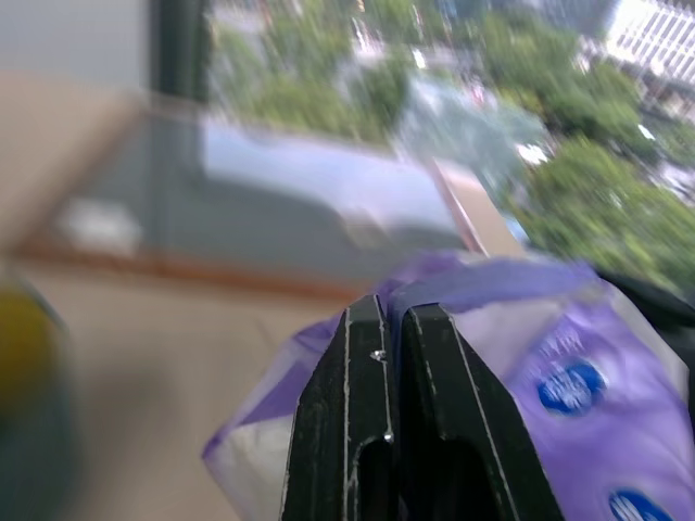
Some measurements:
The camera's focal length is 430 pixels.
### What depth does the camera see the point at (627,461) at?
0.105 m

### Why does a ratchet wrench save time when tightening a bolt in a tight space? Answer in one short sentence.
It turns the bolt in one direction and swings back freely, so it needn't be lifted off and refitted.

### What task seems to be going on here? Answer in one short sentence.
The gripper seems to be picking up or moving a purple plastic package.

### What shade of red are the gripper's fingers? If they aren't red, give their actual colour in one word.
Black

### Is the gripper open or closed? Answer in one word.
Closed

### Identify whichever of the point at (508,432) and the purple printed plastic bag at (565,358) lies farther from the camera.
The purple printed plastic bag at (565,358)

